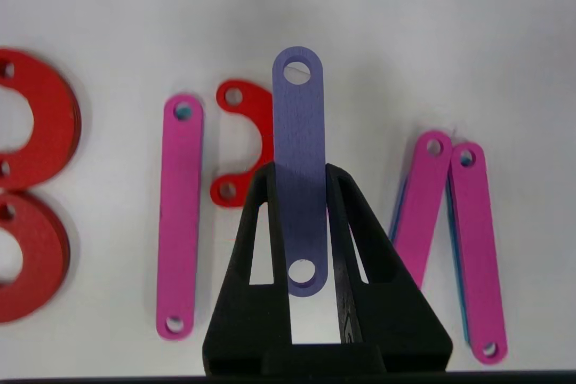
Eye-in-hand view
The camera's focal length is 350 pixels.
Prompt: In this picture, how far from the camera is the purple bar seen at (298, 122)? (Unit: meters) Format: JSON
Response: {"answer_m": 0.119}

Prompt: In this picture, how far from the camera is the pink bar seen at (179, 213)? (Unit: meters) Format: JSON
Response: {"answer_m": 0.180}

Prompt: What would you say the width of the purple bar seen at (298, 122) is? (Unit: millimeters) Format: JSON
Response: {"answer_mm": 17}

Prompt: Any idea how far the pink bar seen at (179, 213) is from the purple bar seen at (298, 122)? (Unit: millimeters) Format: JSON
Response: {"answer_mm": 91}

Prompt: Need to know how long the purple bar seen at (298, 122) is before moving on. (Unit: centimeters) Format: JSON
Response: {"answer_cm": 8.8}

